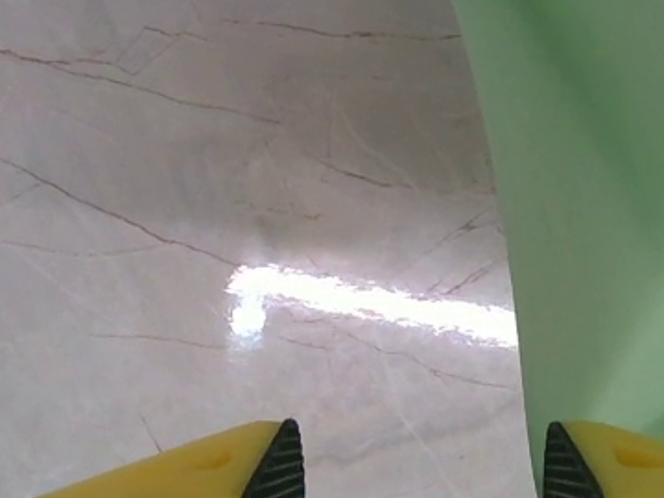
Depth of the table at (113, 109) from the viewer? That's 11.8 centimetres.
Depth of the point at (362, 224) from the viewer? That's 12.1 centimetres.
Depth of the point at (19, 379) from the viewer? That's 14.3 centimetres.
